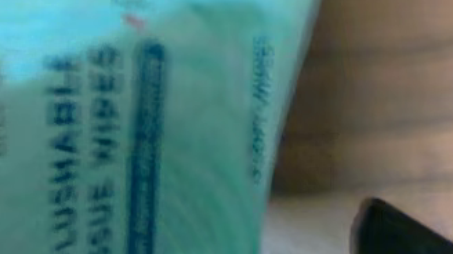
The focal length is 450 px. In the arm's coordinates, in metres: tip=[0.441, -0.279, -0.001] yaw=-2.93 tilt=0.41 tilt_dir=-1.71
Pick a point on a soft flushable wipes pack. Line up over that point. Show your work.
Soft flushable wipes pack: at (89, 36)
Spot straight below the gripper: (162, 222)
Error right in the image ~ -0.015 m
Error up in the image ~ 0.039 m
Image right, in the arm's axes = (cos(yaw), sin(yaw)) = (cos(-2.93), sin(-2.93)) = (-0.978, -0.210)
Image up, in the arm's axes = (-sin(yaw), cos(yaw)) = (0.210, -0.978)
Move = error right * image right + error up * image up = -0.015 * (-0.978, -0.210) + 0.039 * (0.210, -0.978) = (0.023, -0.035) m
Goal = tip + move = (0.441, -0.279) + (0.023, -0.035) = (0.464, -0.314) m
Length of the move = sqrt(0.023**2 + (-0.035)**2) = 0.042 m
Lined up already (within 0.02 m)? 0.042 >= 0.02, so no
